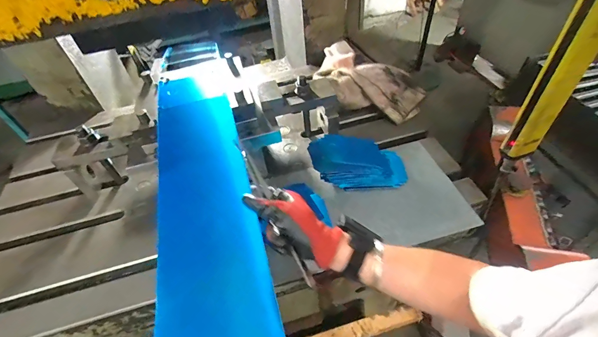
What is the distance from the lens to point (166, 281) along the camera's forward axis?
40.7 cm

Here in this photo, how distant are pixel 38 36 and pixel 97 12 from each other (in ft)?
0.20

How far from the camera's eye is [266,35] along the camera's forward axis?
2.50 m

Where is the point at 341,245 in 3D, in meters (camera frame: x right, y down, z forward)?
(0.056, 0.101, 0.414)

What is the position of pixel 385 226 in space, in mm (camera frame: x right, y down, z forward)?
(173, 115, 627)

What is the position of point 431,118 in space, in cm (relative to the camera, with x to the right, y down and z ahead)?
(82.2, -31.0, 195.0)

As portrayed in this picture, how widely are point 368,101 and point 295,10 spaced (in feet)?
1.30

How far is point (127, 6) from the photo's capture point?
309 mm

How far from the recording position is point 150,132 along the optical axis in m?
0.62

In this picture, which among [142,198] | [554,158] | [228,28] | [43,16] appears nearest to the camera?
[43,16]

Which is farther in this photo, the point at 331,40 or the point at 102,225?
the point at 331,40

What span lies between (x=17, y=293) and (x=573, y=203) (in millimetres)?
1561

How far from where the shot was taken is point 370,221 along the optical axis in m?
0.63

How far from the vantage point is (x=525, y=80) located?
3.758ft

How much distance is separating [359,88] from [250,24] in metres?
1.94

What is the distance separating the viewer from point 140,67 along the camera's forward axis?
5.156 ft

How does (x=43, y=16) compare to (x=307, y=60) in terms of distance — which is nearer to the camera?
(x=43, y=16)

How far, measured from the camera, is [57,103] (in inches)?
36.13

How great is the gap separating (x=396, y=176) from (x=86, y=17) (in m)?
0.59

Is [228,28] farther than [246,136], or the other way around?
[228,28]

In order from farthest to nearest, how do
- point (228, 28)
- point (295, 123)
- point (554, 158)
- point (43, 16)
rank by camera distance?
point (228, 28) → point (554, 158) → point (295, 123) → point (43, 16)

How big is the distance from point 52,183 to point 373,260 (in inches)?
32.45

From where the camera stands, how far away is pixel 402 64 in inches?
93.85
